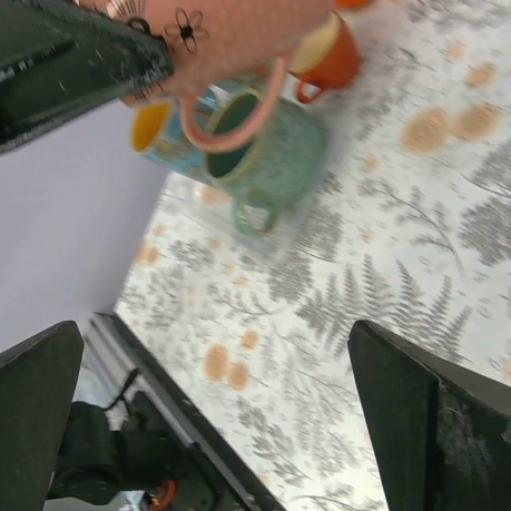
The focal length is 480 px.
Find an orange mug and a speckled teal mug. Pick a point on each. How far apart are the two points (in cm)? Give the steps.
Orange mug: pixel (325, 61), depth ≈ 42.9 cm
Speckled teal mug: pixel (266, 173), depth ≈ 43.1 cm
Offset across the image ≈ 11.3 cm
Depth offset = 43.1 - 42.9 = 0.2 cm
Distance = √(offset across the image² + depth offset²) = √(11.3² + 0.2²) = 11.3 cm
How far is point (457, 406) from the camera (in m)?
0.084
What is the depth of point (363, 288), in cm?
40.2
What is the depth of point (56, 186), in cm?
68.4
